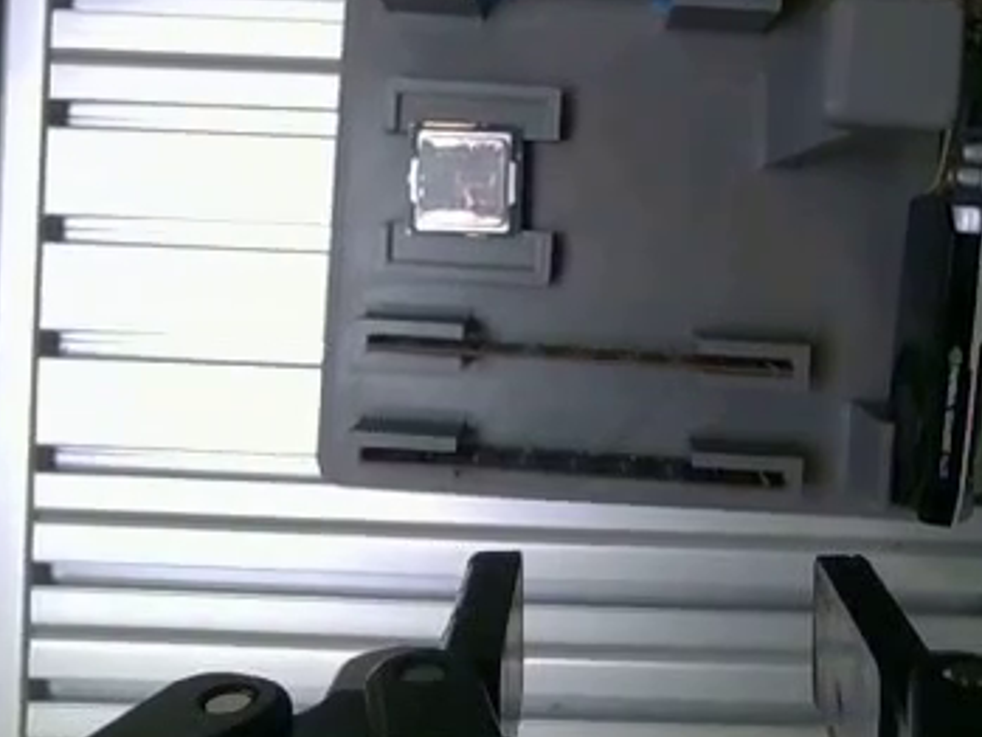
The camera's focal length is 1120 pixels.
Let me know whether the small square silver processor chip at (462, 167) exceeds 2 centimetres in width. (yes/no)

Yes

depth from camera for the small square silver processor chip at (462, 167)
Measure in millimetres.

About 360 millimetres

